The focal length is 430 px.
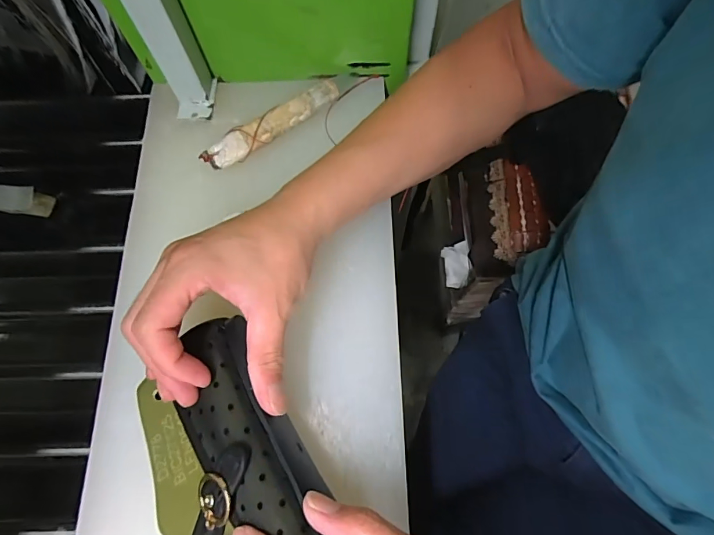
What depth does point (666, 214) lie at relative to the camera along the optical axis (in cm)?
23.4

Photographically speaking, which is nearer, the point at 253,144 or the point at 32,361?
the point at 253,144

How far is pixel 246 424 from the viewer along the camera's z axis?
26.8 cm

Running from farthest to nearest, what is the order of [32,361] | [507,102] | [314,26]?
[32,361], [314,26], [507,102]

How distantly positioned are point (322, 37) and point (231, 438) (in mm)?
350

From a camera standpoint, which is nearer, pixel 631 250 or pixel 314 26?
pixel 631 250

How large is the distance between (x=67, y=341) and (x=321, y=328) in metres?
0.462

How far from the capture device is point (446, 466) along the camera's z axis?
0.459 meters

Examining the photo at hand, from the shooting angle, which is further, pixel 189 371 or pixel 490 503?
pixel 490 503

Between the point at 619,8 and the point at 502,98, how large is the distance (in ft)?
0.365

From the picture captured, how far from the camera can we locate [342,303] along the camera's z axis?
36.7 cm

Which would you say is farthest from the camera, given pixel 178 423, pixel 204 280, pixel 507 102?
pixel 507 102

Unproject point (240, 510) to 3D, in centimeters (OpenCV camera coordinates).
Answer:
(-6.7, 14.0, 24.9)

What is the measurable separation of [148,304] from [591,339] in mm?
309

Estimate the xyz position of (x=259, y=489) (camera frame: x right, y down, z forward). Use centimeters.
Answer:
(-5.6, 12.7, 24.7)

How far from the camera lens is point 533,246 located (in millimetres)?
624

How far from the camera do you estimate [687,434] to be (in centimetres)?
29.5

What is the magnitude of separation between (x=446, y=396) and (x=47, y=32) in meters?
0.532

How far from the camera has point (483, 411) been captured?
1.513 ft

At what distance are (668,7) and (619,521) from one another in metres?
0.425

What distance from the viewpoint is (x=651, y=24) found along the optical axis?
231 mm

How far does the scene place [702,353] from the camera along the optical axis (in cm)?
25.1

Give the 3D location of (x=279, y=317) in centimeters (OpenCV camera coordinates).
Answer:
(-5.1, 3.3, 28.3)
